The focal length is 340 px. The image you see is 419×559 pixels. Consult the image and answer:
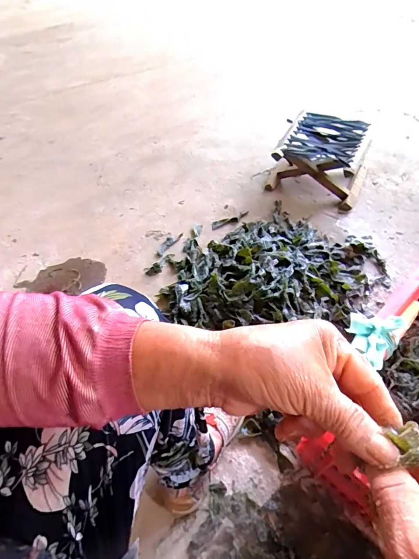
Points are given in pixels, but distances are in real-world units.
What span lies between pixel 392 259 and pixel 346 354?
759 millimetres

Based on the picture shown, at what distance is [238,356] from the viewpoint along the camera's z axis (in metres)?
0.190

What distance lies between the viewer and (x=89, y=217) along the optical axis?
1.022 metres

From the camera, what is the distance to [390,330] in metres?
0.400

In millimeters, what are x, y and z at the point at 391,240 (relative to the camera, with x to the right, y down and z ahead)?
(479, -103, 906)

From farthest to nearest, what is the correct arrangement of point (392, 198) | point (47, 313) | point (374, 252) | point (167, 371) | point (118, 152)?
point (118, 152)
point (392, 198)
point (374, 252)
point (47, 313)
point (167, 371)

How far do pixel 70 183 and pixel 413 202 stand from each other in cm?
107.1

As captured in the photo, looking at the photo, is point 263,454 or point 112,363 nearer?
point 112,363

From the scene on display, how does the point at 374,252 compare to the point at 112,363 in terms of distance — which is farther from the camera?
the point at 374,252

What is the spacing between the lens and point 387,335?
401mm

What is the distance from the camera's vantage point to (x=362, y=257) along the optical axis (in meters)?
0.848

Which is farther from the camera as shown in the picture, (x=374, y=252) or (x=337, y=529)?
(x=374, y=252)

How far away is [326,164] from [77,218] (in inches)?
29.31

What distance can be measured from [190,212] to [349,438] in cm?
87.8

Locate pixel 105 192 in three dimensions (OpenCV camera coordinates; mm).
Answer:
(-337, -281, 1093)

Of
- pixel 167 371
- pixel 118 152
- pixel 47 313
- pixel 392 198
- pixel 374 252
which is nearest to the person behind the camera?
pixel 167 371

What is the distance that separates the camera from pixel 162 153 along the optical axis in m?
1.254

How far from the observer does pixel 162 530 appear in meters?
0.538

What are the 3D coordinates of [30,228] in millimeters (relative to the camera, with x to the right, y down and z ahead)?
(-531, -150, 994)

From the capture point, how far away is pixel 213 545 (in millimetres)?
525

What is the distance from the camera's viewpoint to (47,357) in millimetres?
206

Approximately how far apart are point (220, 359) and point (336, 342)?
0.073 meters

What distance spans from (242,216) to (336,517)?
72.3 centimetres
